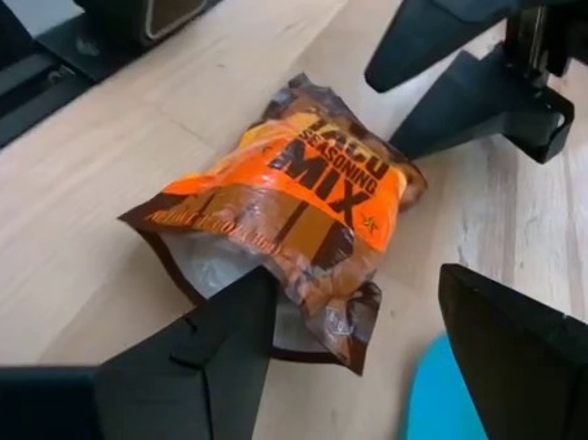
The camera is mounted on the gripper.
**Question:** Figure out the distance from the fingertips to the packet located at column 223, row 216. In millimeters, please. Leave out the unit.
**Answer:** 37

